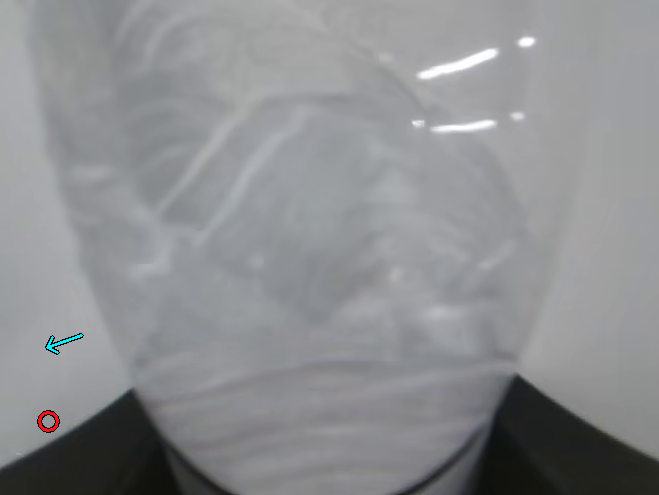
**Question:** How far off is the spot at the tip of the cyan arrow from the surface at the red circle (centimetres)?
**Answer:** 4.0 cm.

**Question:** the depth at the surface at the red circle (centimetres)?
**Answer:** 24.9 cm.

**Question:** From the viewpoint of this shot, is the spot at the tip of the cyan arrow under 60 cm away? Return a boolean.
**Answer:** True

